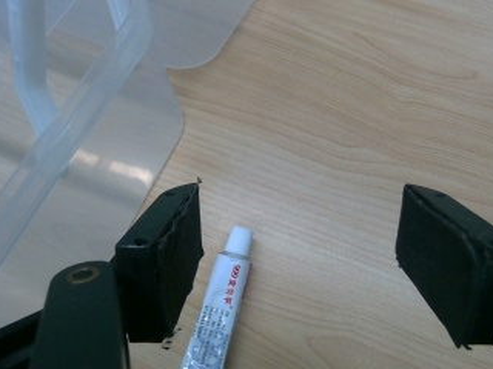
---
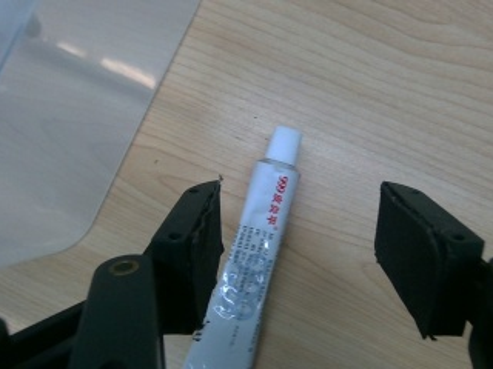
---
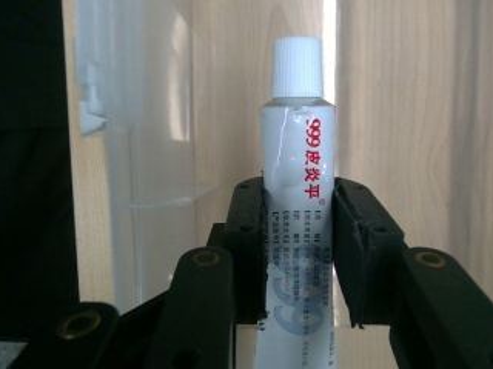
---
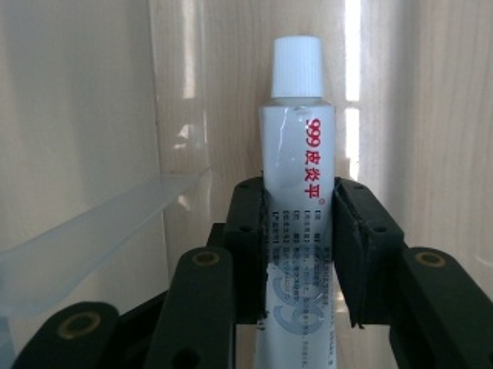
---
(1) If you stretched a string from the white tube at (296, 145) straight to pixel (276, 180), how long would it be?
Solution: About 0.011 m
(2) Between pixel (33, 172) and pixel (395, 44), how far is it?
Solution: About 0.146 m
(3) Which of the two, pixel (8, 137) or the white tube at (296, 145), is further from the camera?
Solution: Pixel (8, 137)
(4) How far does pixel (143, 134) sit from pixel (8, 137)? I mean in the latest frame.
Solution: About 0.053 m
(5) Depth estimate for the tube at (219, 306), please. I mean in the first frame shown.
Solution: About 0.183 m
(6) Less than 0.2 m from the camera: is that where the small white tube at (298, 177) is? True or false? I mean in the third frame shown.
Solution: True
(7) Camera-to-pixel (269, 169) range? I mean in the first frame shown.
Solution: About 0.229 m
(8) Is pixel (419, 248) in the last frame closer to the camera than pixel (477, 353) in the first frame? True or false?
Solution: True
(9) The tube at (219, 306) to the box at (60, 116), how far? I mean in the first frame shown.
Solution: About 0.119 m
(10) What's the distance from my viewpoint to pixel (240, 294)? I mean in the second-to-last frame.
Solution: About 0.078 m
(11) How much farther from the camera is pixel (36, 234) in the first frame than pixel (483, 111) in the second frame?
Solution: 0.063 m
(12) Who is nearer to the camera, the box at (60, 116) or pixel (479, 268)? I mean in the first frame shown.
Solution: Pixel (479, 268)
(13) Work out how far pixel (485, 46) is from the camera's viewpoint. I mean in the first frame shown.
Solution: About 0.251 m
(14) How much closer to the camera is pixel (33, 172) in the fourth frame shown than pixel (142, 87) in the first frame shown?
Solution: 0.119 m
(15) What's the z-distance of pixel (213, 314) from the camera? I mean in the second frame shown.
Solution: About 0.148 m
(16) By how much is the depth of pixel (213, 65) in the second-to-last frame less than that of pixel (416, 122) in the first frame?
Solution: 0.031 m
